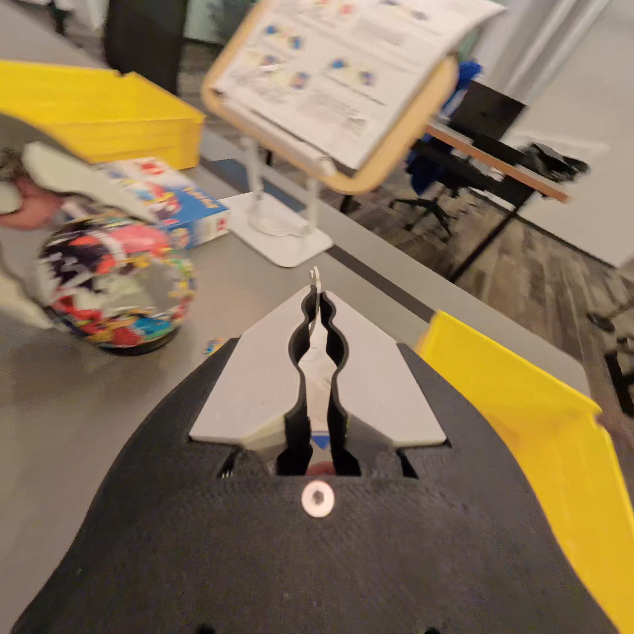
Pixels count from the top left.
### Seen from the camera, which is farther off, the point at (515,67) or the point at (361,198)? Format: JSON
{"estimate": "point at (515,67)"}

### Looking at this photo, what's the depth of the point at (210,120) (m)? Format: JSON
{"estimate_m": 2.67}

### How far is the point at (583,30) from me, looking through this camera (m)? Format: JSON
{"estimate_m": 2.66}

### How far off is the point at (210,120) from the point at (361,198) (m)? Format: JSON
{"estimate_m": 1.72}

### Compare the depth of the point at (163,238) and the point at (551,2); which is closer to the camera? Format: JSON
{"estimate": "point at (163,238)"}

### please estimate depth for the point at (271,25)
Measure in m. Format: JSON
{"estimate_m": 0.41}

